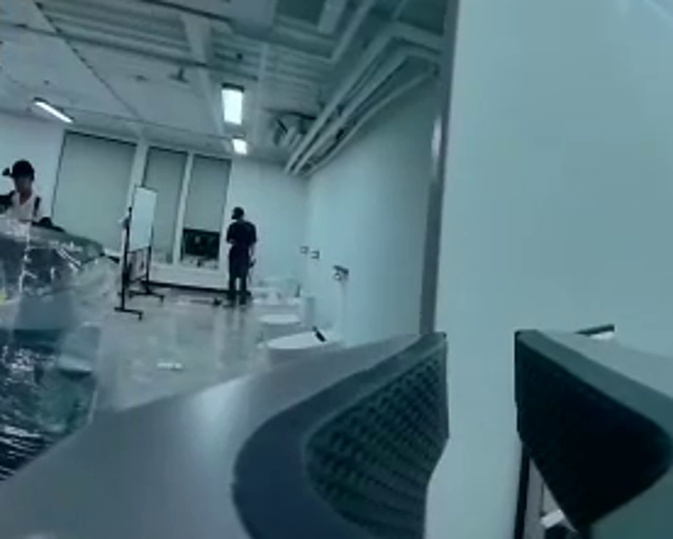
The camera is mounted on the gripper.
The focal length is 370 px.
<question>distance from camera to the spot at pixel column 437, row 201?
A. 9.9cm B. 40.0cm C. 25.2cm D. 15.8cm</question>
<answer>D. 15.8cm</answer>
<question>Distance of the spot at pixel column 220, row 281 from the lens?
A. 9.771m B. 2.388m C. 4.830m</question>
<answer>C. 4.830m</answer>
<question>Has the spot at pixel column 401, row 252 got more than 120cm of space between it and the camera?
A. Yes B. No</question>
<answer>A. Yes</answer>
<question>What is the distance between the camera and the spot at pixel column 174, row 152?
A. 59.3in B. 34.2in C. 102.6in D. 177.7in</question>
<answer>D. 177.7in</answer>
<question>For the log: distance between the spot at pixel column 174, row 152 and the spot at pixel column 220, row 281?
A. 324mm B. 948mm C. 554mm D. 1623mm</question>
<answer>D. 1623mm</answer>
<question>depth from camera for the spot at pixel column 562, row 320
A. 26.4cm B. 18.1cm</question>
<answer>B. 18.1cm</answer>
